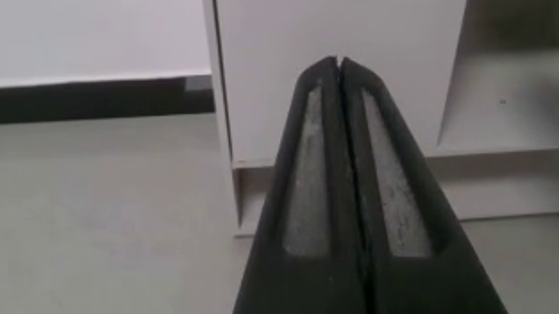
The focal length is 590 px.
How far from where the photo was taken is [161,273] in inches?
24.40

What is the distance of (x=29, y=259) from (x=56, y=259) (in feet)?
0.093

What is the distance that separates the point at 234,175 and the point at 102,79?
0.850 feet

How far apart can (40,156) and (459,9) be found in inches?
20.65

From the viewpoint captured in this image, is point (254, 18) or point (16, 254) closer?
point (254, 18)

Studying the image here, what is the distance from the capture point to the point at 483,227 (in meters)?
0.661

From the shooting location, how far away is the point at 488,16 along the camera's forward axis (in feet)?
2.298

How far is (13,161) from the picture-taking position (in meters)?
0.719

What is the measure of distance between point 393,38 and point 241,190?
0.823 ft

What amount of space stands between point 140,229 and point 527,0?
20.83 inches

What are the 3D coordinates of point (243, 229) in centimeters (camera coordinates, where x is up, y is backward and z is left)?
(-7.6, -63.7, 3.9)

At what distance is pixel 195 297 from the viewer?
1.979 ft

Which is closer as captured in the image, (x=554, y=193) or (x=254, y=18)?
(x=254, y=18)

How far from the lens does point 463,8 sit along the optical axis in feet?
1.495

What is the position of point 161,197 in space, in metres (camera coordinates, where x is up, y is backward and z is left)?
(-0.045, -0.682, 0.136)

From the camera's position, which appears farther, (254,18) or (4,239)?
(4,239)

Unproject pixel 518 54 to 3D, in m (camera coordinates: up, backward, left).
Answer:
(0.120, -0.667, -0.278)

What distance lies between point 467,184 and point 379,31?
290 mm

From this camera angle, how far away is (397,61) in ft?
1.601

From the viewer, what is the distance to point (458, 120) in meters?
0.600

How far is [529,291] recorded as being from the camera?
610mm
